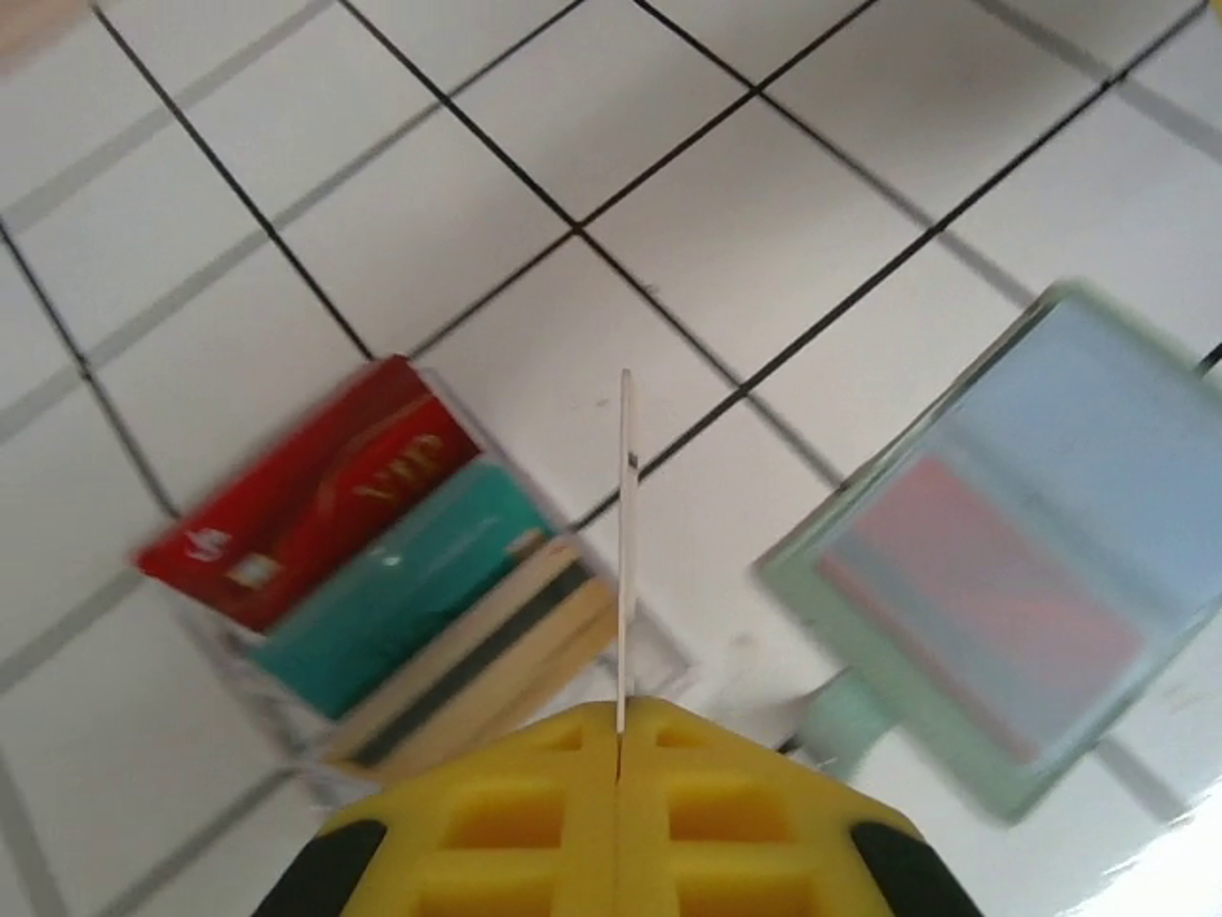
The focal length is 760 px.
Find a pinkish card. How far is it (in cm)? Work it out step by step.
Location: (976, 593)
Opposite edges: (922, 668), (1041, 544)
Apparent span = √((1041 − 922)² + (668 − 544)²) = 172 px
True span ≈ 5.7 cm
Depth = focal length × true span / apparent span = 760 × 5.7 / 172 = 25.2 cm
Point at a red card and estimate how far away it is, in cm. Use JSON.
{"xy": [317, 507], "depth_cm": 22.4}
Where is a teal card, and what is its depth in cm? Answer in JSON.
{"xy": [392, 593], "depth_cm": 21.5}
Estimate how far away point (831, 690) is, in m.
0.239
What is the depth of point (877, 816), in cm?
6.5
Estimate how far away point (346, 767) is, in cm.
20.9
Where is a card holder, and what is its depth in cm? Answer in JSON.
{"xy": [1039, 554], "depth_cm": 24.1}
